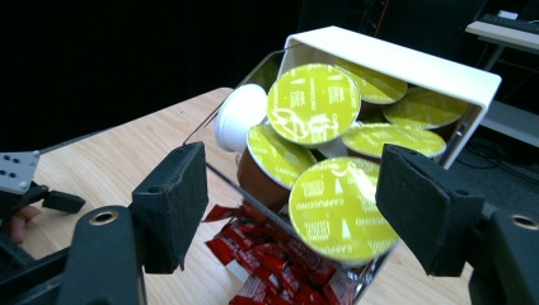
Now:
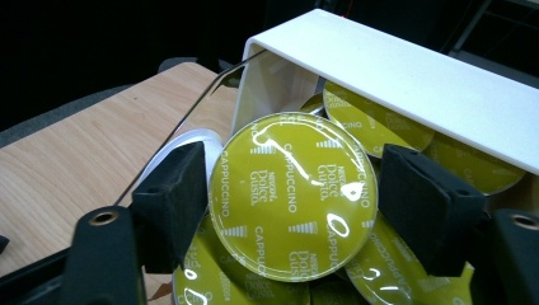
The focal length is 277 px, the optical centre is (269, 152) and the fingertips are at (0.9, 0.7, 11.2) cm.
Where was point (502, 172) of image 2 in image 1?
[449, 114]
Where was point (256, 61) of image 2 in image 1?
[292, 51]
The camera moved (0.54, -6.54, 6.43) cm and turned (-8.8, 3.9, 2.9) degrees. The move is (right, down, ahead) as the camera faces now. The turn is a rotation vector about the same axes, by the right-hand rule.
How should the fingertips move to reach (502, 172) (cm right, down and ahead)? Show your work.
Match in image 1: (449, 114)
Lens distortion: small
With the camera's turn undone = (449, 114) rotated by (8.8, -3.9, -2.9) degrees = (426, 63)
Disparity in y = 63 - 172 = -109 px
Pixels from centre = 63 - 152 = -89 px
Depth = (focal length * move down - pixels from centre * move ahead) / disparity = (277 * (-6.54) - (-89) * 6.43) / (-109) = (-1811.58 - (-572.27)) / (-109) = -1239.31 / (-109) = 11.4 cm
Right of the camera = (x - centre x) * depth / focal length = (502 - 269) * 11.4 / 277 = 9.6 cm
Down from the camera = (y - centre y) * depth / focal length = (172 - 152) * 11.4 / 277 = 0.8 cm
From the fingertips = (right, down, depth) - fingertips = (9.6, 0.8, 11.4) - (0.9, 0.7, 11.2) = (8.7, 0.1, 0.2) cm
Between the fingers? no
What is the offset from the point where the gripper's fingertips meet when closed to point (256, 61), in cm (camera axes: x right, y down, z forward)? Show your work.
Match in image 1: (292, 51)
Lens distortion: small
With the camera's turn undone = (292, 51) rotated by (8.8, -3.9, -2.9) degrees = (267, -1)
Disparity in y = -1 - 61 = -62 px
Pixels from centre = -1 - 152 = -153 px
Depth = (focal length * move down - pixels from centre * move ahead) / disparity = (277 * (-6.54) - (-153) * 6.43) / (-62) = (-1811.58 - (-983.79)) / (-62) = -827.79 / (-62) = 13.4 cm
Right of the camera = (x - centre x) * depth / focal length = (256 - 269) * 13.4 / 277 = -0.6 cm
Down from the camera = (y - centre y) * depth / focal length = (61 - 152) * 13.4 / 277 = -4.4 cm
From the fingertips = (right, down, depth) - fingertips = (-0.6, -4.4, 13.4) - (0.9, 0.7, 11.2) = (-1.5, -5.1, 2.2) cm
Between the fingers? no
